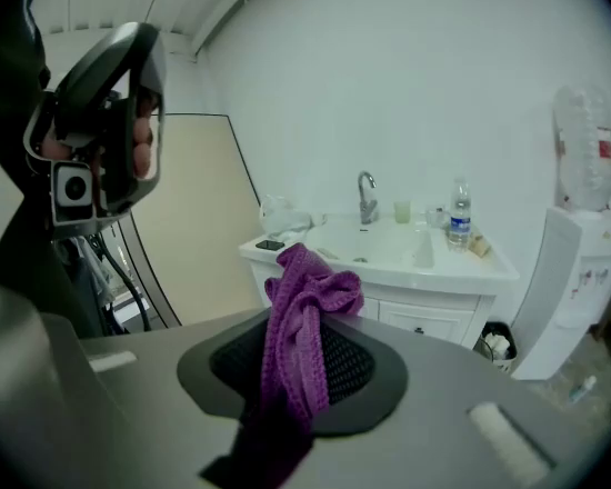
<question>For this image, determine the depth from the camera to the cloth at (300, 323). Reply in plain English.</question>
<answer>It's roughly 9.4 cm from the lens.</answer>
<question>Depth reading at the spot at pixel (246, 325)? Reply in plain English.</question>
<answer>Around 8.2 cm.</answer>
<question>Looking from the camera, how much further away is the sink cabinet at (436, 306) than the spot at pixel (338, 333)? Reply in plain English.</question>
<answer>Something like 34.5 cm.</answer>
